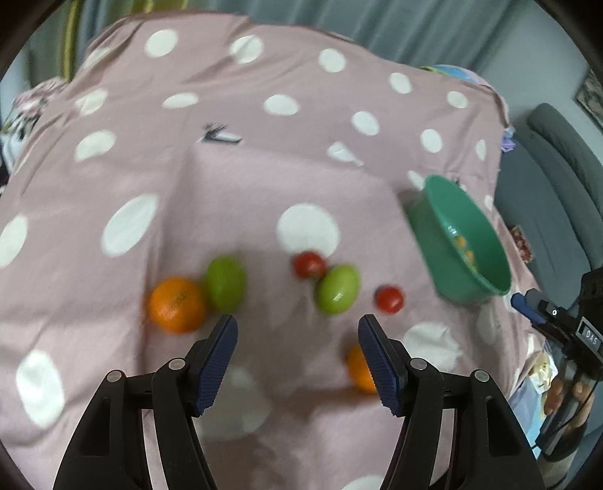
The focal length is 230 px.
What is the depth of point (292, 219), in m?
0.258
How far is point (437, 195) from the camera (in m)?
0.333
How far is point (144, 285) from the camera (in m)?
0.141
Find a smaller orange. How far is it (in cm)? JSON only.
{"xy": [358, 367], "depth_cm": 16.1}
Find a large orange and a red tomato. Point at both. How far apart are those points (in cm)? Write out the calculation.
Large orange: at (176, 304), depth ≈ 13.9 cm
Red tomato: at (309, 264), depth ≈ 21.3 cm
Gap across the image ≈ 9.6 cm
Depth gap = 21.3 - 13.9 = 7.4 cm
Distance = √(gap across the image² + depth gap²) = √(9.6² + 7.4²) = 12.1 cm
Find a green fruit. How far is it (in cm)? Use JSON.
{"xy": [225, 283], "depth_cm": 16.8}
